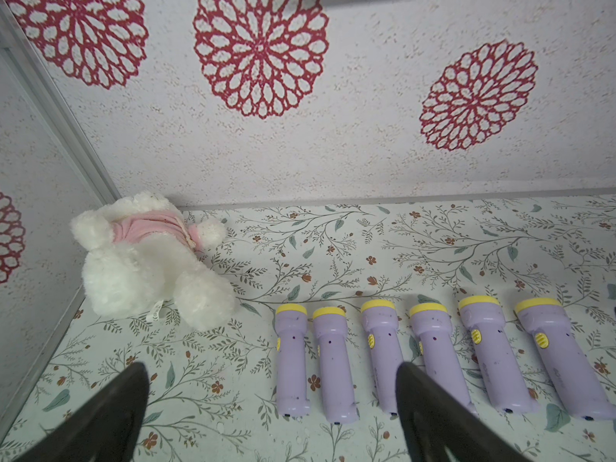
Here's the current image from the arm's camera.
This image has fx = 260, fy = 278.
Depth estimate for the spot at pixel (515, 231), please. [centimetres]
roughly 50.4 centimetres
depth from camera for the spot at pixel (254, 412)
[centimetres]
roughly 31.3 centimetres
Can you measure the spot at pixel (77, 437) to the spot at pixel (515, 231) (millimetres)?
roughly 611 millimetres
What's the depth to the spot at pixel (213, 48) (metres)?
roughly 0.383 metres
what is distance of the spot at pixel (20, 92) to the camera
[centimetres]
roughly 34.9 centimetres
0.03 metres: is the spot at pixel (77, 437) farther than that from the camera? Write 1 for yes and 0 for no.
1
